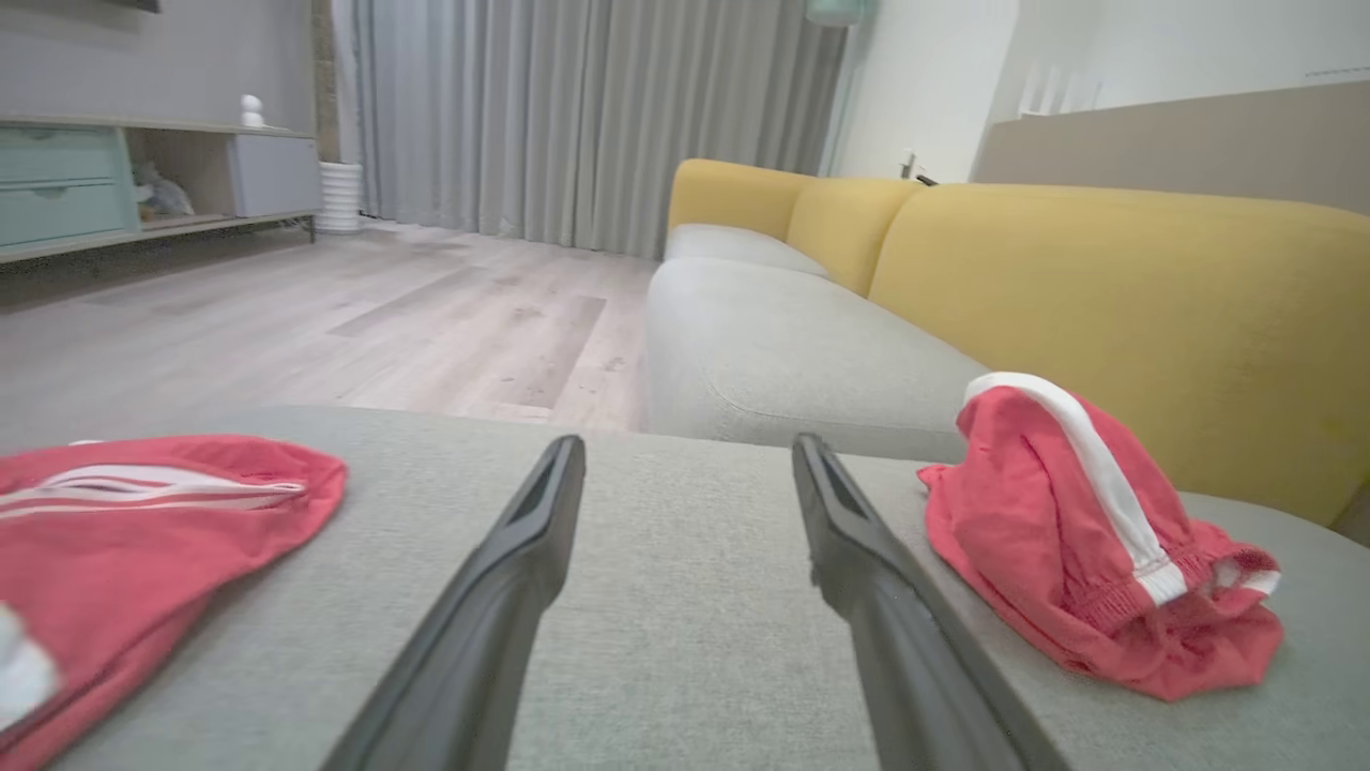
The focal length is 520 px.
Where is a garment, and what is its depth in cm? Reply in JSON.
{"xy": [1120, 581], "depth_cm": 23.0}
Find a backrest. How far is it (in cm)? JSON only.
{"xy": [1172, 301], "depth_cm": 66.7}
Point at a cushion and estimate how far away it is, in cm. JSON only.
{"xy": [782, 360], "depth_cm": 71.9}
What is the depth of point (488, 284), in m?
2.30
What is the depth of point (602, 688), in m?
0.21
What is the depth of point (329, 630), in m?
0.21
